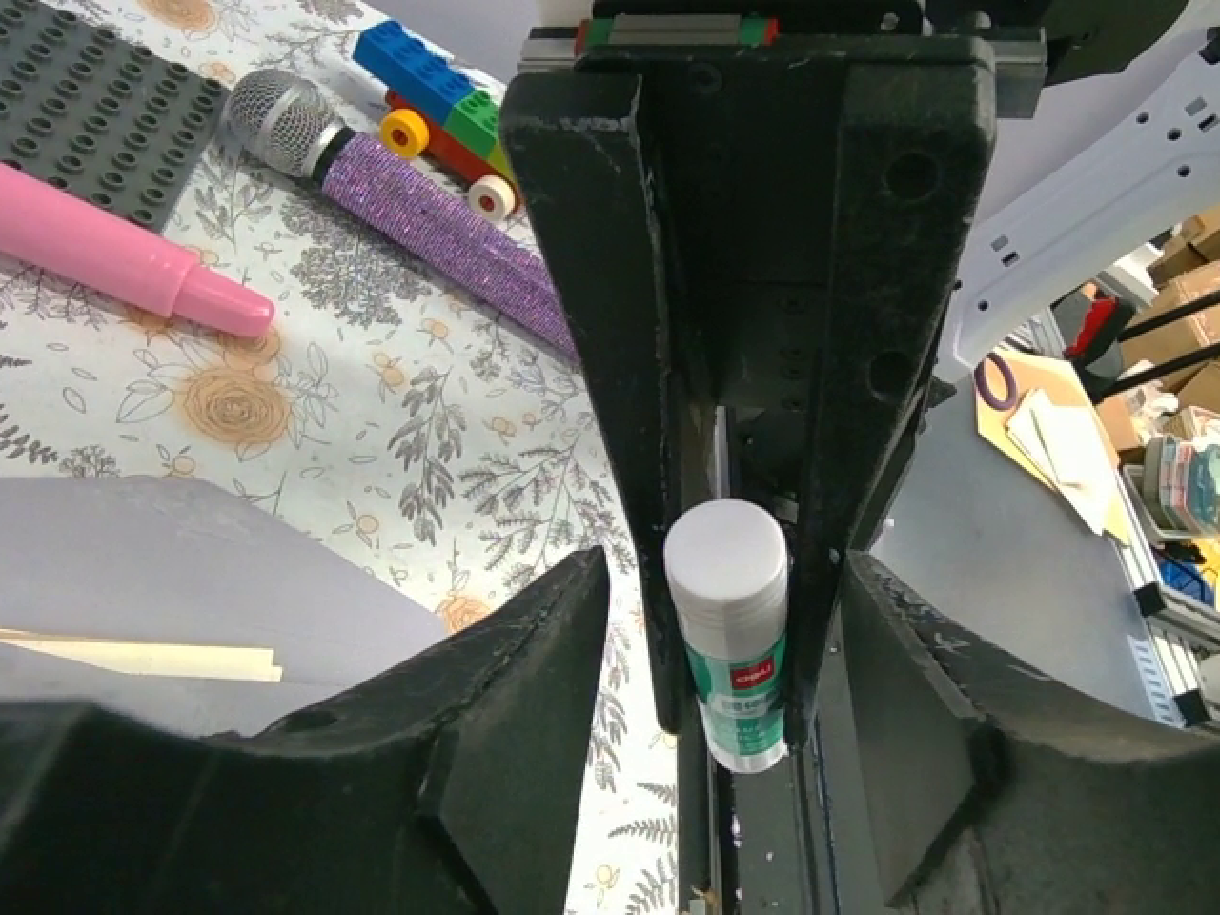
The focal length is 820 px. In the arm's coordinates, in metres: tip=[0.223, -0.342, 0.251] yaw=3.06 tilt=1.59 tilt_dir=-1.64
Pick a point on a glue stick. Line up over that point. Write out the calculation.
Glue stick: at (723, 542)
Going straight down, the gripper lands at: (718, 569)
Error right in the image ≈ -0.007 m
Error up in the image ≈ -0.005 m, after correcting for the viewing angle (in raw pixels, the point is above the landing spot)
Image right, in the arm's axes = (cos(yaw), sin(yaw)) = (cos(3.06), sin(3.06)) = (-0.997, 0.082)
Image up, in the arm's axes = (-sin(yaw), cos(yaw)) = (-0.082, -0.997)
Move = error right × image right + error up × image up = -0.007 × (-0.997, 0.082) + (-0.005) × (-0.082, -0.997) = (0.007, 0.004) m
Goal = tip + move = (0.223, -0.342) + (0.007, 0.004) = (0.230, -0.338) m
Length of the move = √(0.007² + 0.004²) = 0.008 m
Already lined up (within 0.02 m)? 0.008 < 0.02, so yes
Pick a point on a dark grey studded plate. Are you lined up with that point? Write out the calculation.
Dark grey studded plate: at (50, 94)
Going straight down, the gripper lands at: (718, 569)
Error right in the image ≈ -0.235 m
Error up in the image ≈ 0.298 m
Image right, in the arm's axes = (cos(yaw), sin(yaw)) = (cos(3.06), sin(3.06)) = (-0.997, 0.082)
Image up, in the arm's axes = (-sin(yaw), cos(yaw)) = (-0.082, -0.997)
Move = error right × image right + error up × image up = -0.235 × (-0.997, 0.082) + 0.298 × (-0.082, -0.997) = (0.210, -0.316) m
Goal = tip + move = (0.223, -0.342) + (0.210, -0.316) = (0.433, -0.658) m
Length of the move = √(0.210² + (-0.316)²) = 0.379 m
Lined up (within 0.02 m)? 0.379 ≥ 0.02, so no
